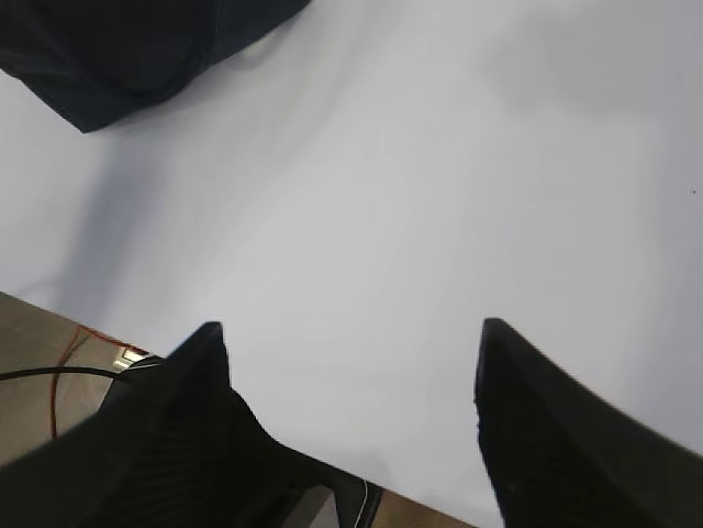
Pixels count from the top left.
Behind the surface at column 97, row 437, at a greater camera distance, sits the surface at column 500, row 108, by 363 millimetres.
The surface at column 498, row 276 is more remote from the camera than the surface at column 562, row 493 by 339 millimetres.
The camera is separated from the surface at column 331, row 268 by 429 millimetres.
The camera sees the surface at column 478, row 253 at a depth of 421 millimetres.
The range from the camera to the surface at column 242, row 259 is 438 millimetres.
distance from the surface at column 242, row 259 to the surface at column 97, row 437 is roughly 366 millimetres
The surface at column 500, row 108 and the surface at column 478, row 253 sit about 121 millimetres from each other.
